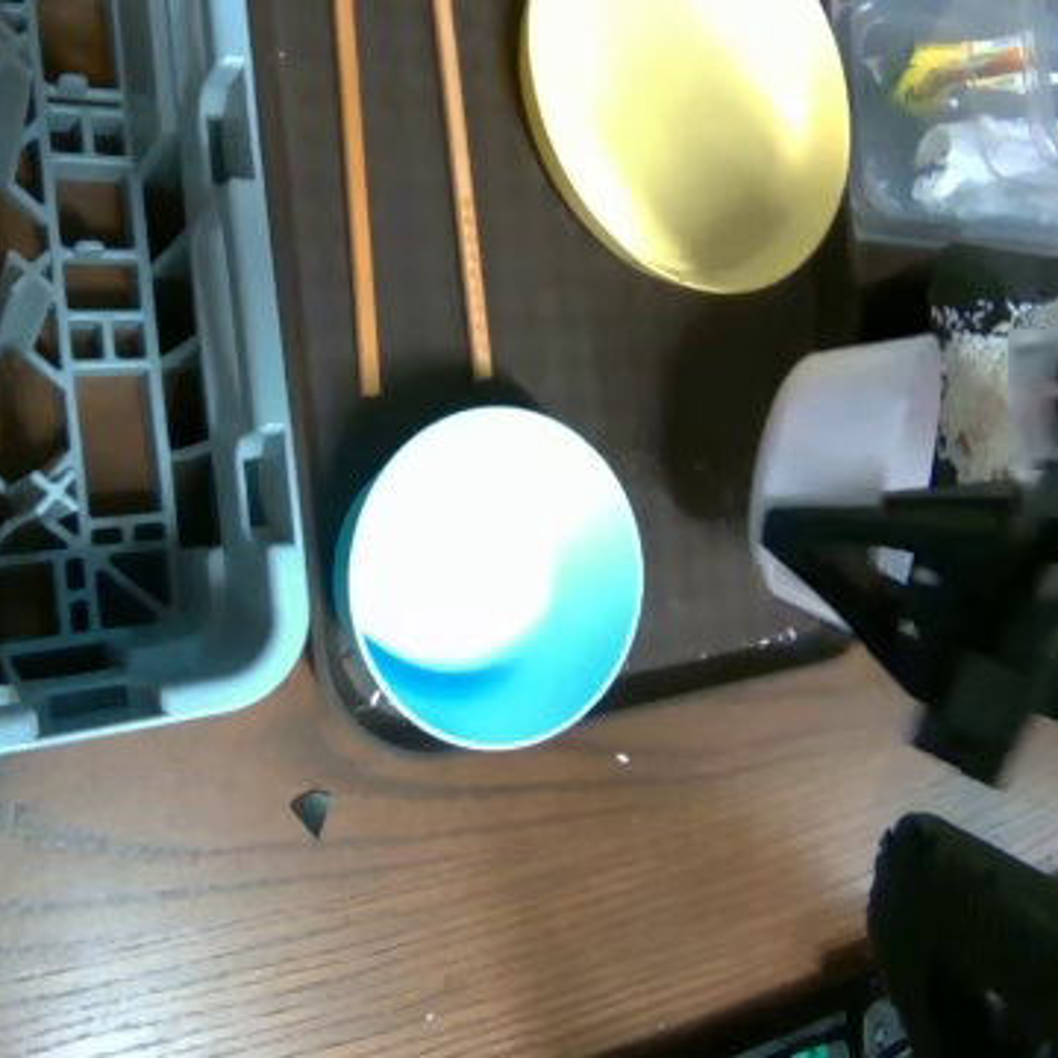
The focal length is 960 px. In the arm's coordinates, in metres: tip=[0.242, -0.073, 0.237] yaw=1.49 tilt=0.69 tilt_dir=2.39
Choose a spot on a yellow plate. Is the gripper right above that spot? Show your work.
Yellow plate: at (686, 89)
Going straight down, the gripper lands at: (109, 700)
Error right in the image ≈ 0.262 m
Error up in the image ≈ 0.258 m
Image right, in the arm's axes = (cos(yaw), sin(yaw)) = (cos(1.49), sin(1.49)) = (0.081, 0.997)
Image up, in the arm's axes = (-sin(yaw), cos(yaw)) = (-0.997, 0.081)
Move = error right × image right + error up × image up = 0.262 × (0.081, 0.997) + 0.258 × (-0.997, 0.081) = (-0.236, 0.282) m
Target = tip + move = (0.242, -0.073) + (-0.236, 0.282) = (0.006, 0.209) m
Distance to move = √((-0.236)² + 0.282²) = 0.368 m
Lined up (within 0.02 m)? 0.368 ≥ 0.02, so no
